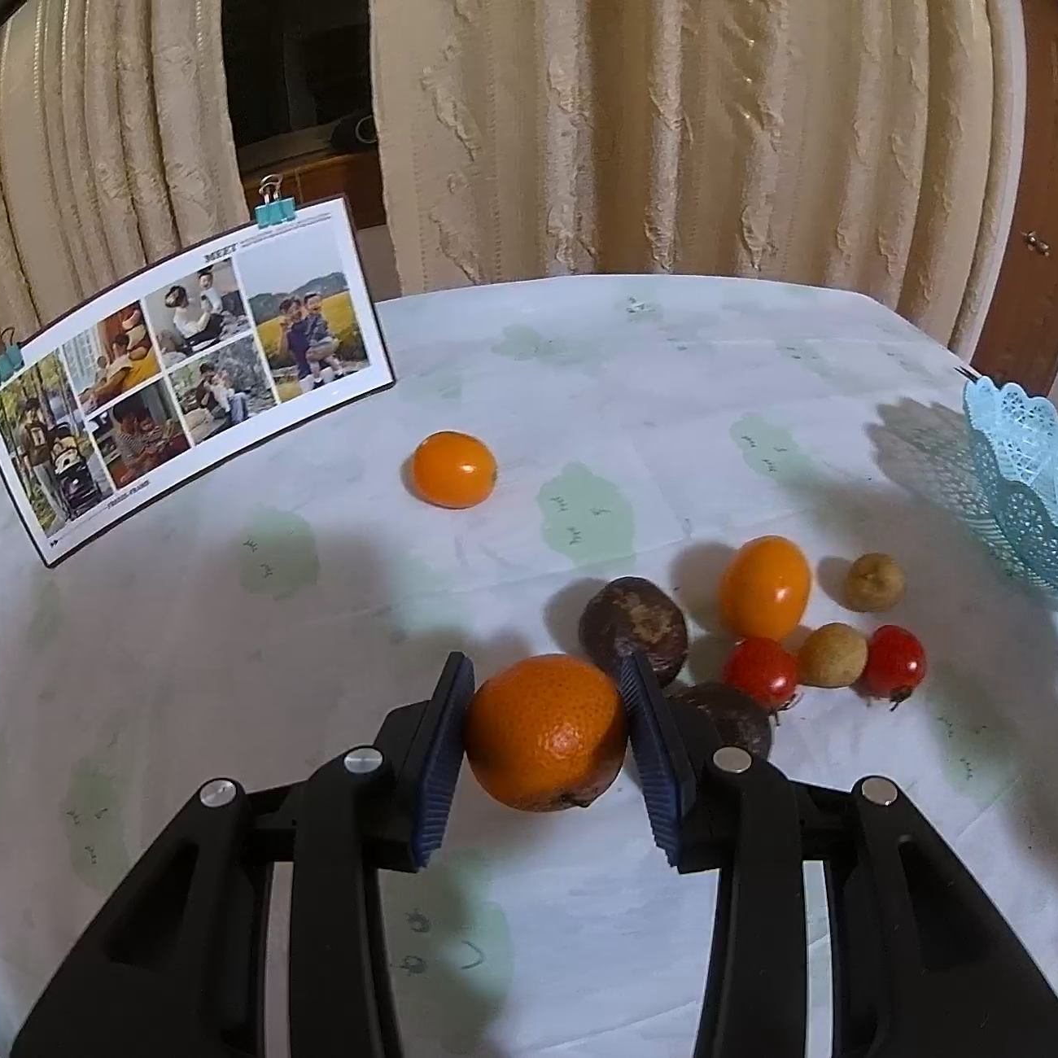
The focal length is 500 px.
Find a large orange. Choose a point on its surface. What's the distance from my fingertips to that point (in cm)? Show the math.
Where the fingertips would meet: at (546, 668), depth ≈ 13.1 cm
Large orange: at (455, 472), depth ≈ 22.4 cm
Ahead = object depth - fingertip depth = 22.4 - 13.1 = 9.3 cm
Right of the fingertips ≈ -4.2 cm
Down from the fingertips ≈ -6.4 cm
Straight-line distance = sqrt(ahead^2 + right^2 + down^2) = sqrt(9.3^2 + (-4.2)^2 + (-6.4)^2) = 12.0 cm
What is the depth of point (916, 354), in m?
0.392
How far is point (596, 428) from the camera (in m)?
0.282
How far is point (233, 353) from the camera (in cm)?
25.5
